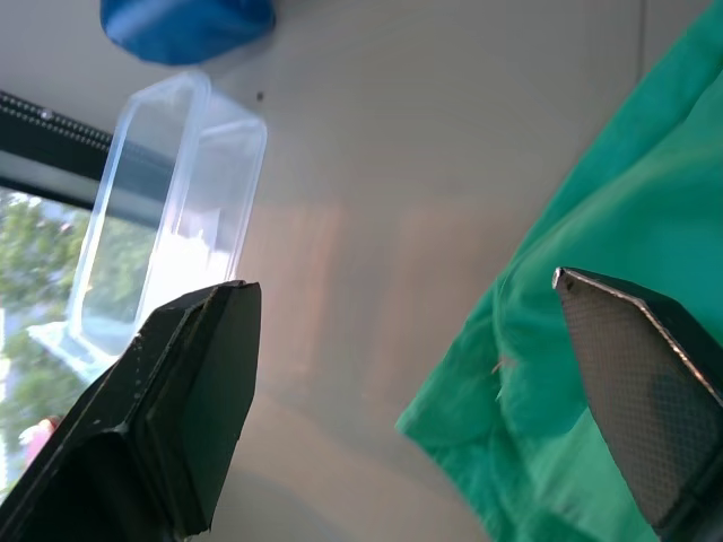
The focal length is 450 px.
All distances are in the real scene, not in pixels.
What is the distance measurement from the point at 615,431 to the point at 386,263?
173mm

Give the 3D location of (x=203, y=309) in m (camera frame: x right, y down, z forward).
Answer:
(-0.027, 0.007, 0.075)

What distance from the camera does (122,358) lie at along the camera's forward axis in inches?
2.55

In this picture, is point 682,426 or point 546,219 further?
point 546,219

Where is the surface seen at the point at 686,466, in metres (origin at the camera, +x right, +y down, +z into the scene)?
(0.045, 0.027, 0.061)

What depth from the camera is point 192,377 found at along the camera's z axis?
6.4cm

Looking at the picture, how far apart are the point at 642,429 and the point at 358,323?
0.606 feet

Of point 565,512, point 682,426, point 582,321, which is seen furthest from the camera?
point 565,512

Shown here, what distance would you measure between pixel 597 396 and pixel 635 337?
1.7cm

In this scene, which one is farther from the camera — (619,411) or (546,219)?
(546,219)

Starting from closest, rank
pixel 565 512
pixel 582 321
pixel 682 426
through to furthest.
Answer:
pixel 682 426, pixel 582 321, pixel 565 512

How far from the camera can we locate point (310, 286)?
284 millimetres

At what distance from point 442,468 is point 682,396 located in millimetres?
148

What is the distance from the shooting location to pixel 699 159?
0.473 ft

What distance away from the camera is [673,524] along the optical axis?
0.205 feet

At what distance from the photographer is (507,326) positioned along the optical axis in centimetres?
17.4

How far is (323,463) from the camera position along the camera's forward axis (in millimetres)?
243

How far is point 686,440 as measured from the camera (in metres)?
0.061

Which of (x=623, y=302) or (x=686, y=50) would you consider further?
(x=686, y=50)

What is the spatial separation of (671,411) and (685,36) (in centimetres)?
16.1

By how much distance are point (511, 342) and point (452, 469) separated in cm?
6.3

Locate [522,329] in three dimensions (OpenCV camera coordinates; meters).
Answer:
(0.061, 0.023, 0.170)

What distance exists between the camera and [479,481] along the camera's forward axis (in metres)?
0.182
